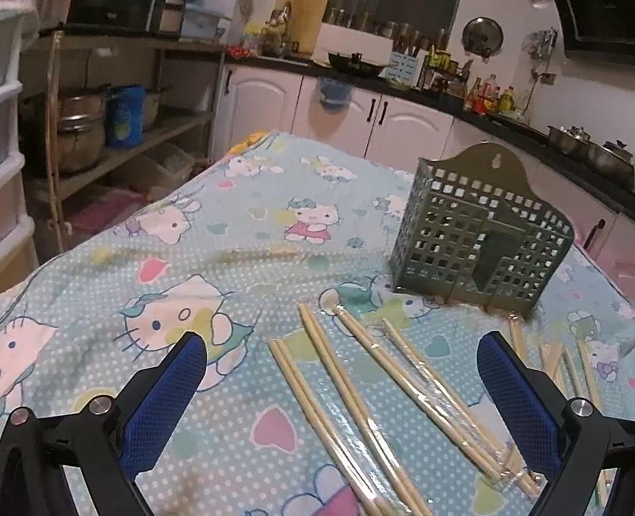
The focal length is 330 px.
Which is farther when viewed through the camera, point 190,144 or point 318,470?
point 190,144

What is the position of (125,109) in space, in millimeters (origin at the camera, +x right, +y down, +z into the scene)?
(-594, -441, 820)

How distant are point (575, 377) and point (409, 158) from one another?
159.9cm

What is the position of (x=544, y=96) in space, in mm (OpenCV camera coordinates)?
(1344, -965, 1478)

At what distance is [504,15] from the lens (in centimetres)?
158.0

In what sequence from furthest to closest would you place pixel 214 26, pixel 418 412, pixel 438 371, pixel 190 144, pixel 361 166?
pixel 190 144 → pixel 214 26 → pixel 361 166 → pixel 438 371 → pixel 418 412

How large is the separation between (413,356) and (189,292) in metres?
0.185

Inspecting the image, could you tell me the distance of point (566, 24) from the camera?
3.405 ft

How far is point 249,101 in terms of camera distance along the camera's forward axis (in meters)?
1.560

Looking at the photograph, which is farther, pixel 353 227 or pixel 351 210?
pixel 351 210

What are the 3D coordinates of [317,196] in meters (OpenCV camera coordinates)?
(0.000, -0.090, 0.482)

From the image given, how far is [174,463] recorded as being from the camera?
0.141 metres

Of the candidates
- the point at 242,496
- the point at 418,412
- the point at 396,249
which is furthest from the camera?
the point at 396,249

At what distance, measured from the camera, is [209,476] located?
141mm

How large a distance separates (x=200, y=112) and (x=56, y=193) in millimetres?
1092

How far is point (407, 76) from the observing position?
6.222 feet

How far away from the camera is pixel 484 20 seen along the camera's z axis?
5.221 feet

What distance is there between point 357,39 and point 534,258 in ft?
6.828

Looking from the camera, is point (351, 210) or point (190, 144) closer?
point (351, 210)

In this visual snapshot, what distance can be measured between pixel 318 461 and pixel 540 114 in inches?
83.40

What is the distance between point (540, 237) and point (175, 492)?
0.358 meters

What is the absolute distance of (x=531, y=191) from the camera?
0.323 m

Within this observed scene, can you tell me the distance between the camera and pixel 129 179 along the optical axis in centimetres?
118.0
